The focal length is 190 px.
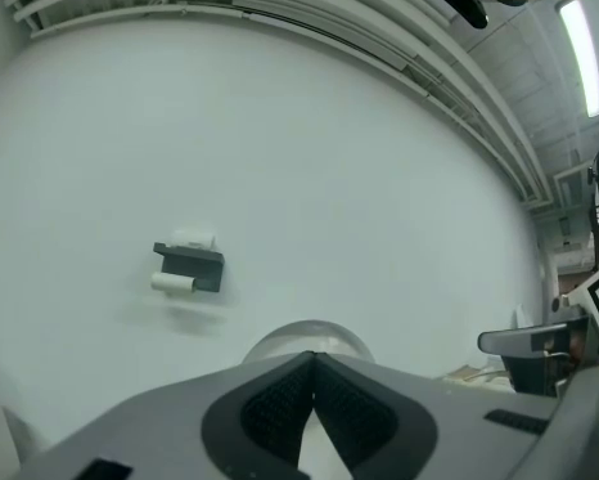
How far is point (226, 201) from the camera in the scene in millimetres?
577

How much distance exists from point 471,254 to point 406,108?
1.069 meters

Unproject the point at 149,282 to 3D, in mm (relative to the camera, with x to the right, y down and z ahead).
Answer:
(-413, 108, 454)

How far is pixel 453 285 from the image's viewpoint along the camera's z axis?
2.730ft

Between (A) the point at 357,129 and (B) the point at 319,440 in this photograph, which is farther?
(A) the point at 357,129

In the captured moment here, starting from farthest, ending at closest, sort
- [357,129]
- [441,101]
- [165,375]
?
[441,101] → [357,129] → [165,375]

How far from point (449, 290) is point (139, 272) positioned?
1273 mm

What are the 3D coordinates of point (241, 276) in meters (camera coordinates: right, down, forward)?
(-0.167, 0.101, 0.535)

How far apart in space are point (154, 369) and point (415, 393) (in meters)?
0.631

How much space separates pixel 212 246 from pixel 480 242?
159.4cm

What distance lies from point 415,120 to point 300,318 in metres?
1.453

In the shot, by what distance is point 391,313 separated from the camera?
2.173ft

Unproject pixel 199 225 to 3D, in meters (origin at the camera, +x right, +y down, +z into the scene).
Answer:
(-0.288, -0.045, 0.534)

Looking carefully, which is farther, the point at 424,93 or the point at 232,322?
the point at 424,93

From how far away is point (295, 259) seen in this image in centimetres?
59.7

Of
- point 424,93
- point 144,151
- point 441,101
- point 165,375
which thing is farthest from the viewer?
point 441,101

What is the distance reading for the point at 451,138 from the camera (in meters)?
1.289

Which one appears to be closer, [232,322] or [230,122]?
[232,322]

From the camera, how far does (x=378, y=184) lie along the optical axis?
803 mm

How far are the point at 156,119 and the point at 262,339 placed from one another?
80.5 cm

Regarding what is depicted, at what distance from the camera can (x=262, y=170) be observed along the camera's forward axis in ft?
2.102

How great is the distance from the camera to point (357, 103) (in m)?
0.927

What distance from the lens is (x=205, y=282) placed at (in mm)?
435
